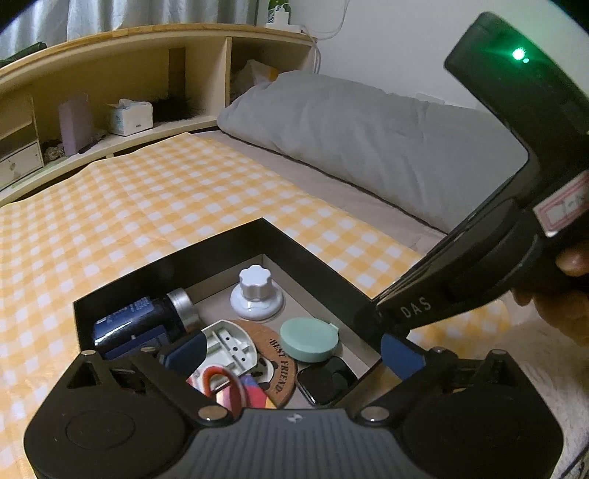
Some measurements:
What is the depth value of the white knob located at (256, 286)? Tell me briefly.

The camera is 0.238 m from the white knob located at (256, 286).

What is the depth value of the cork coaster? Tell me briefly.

The camera is 0.194 m from the cork coaster.

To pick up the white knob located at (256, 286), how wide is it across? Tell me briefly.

I'd put it at 0.028 m.

